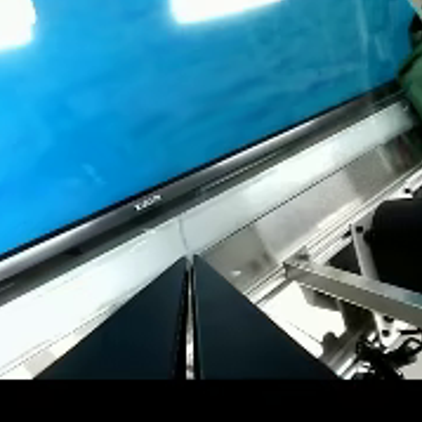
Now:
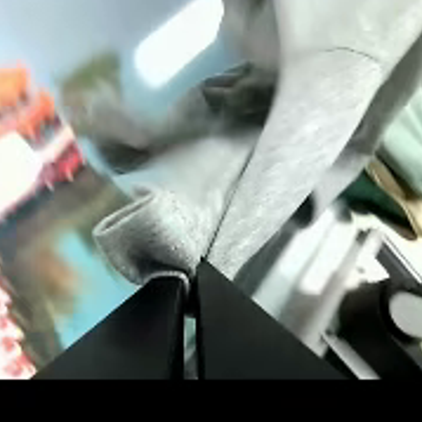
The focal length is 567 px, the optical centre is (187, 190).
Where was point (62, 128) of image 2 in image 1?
out of view
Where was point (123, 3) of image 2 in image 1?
out of view
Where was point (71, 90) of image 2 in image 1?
out of view
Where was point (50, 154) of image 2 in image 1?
out of view
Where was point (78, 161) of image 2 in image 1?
out of view
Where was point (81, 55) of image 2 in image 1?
out of view
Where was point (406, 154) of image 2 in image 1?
out of view
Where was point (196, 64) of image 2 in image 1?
out of view
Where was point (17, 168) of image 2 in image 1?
out of view
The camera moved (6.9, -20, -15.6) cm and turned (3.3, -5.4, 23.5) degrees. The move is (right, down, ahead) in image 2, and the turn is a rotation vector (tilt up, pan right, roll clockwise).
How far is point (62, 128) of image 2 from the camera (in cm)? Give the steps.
In image 1: out of view, so can't triangulate
Depth: about 68.6 cm
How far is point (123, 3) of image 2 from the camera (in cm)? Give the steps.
In image 1: out of view, so can't triangulate
Depth: about 80.8 cm
